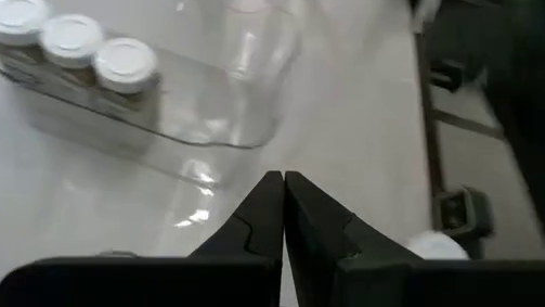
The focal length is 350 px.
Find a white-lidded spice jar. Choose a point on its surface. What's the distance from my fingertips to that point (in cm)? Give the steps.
Where the fingertips would meet: pixel (286, 189), depth ≈ 11.0 cm
White-lidded spice jar: pixel (72, 37), depth ≈ 26.8 cm
Forward = object depth - fingertip depth = 26.8 - 11.0 = 15.8 cm
Right of the fingertips ≈ -15.0 cm
Down from the fingertips ≈ -8.9 cm
Distance = √(forward² + right² + down²) = √(15.8² + (-15.0)² + (-8.9)²) = 23.5 cm
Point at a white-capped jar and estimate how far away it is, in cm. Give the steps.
Pixel: (125, 63)
Opposite edges: (126, 38), (126, 107)
Size in pixels = 107 - 38 = 69 px
Actual size ≈ 5.5 cm
Depth = focal length × actual size / size in pixels = 350 × 5.5 / 69 = 27.9 cm
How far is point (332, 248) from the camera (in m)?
0.062
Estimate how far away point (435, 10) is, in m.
0.567
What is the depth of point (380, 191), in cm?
39.5
